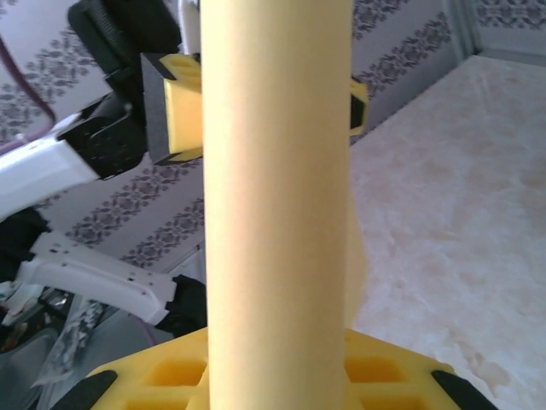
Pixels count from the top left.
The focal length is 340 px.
Say which is more distant from the camera: the surface at column 89, row 114 or the surface at column 395, row 376. The surface at column 89, row 114.
Estimate the camera's range to the surface at column 397, row 30. 72.1 cm.
What depth would a depth sensor at the camera report for the surface at column 98, row 219? 75.2 cm.
Compute the norm of the vector from the surface at column 357, row 185 to the surface at column 98, row 219. 57.3 cm.
Guess how far the surface at column 409, row 37 is from the lens. 73.5 cm.
If I'm looking through this camera, how far away is the surface at column 114, row 67? 26.9 cm.
